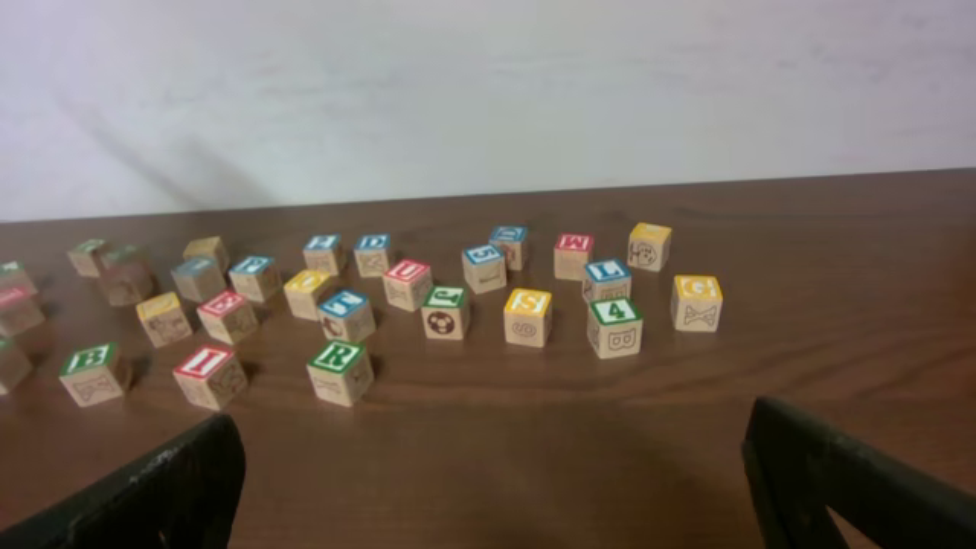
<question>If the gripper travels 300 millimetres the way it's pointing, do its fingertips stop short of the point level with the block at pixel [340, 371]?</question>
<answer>No.</answer>
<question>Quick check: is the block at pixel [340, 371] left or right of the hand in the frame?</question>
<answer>Left.</answer>
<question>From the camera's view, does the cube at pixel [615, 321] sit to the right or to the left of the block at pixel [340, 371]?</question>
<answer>Right.</answer>
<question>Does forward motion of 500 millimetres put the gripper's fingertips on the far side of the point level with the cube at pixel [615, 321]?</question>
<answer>Yes.</answer>
